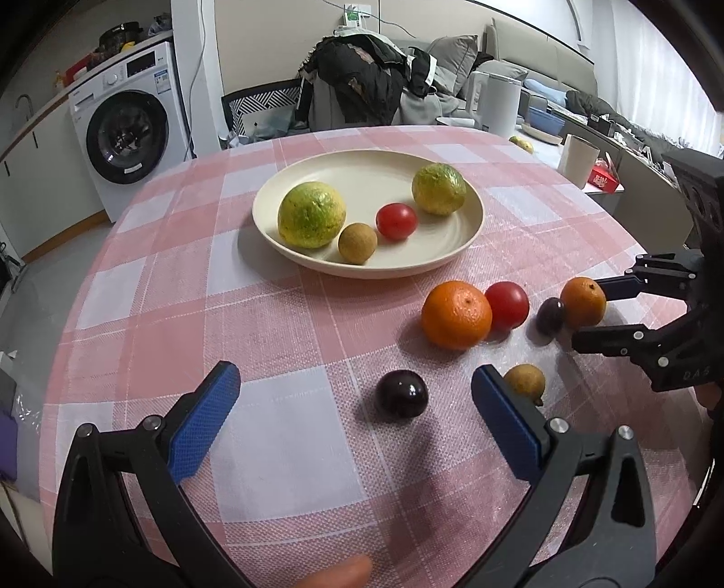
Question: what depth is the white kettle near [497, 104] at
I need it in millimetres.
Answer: 653 millimetres

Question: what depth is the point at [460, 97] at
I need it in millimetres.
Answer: 1233 millimetres

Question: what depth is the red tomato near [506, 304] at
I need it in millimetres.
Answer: 145 millimetres

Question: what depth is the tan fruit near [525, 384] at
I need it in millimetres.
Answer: 111 millimetres

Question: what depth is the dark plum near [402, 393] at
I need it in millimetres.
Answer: 116 millimetres

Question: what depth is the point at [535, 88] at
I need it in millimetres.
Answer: 1356 millimetres

